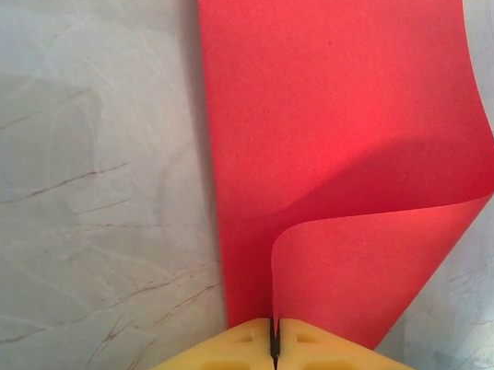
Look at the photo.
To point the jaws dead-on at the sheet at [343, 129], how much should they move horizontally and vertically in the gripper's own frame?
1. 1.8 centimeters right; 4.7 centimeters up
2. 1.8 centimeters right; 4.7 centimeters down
1
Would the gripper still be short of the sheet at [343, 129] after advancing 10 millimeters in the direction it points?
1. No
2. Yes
2
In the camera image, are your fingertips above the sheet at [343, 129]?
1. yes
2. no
2
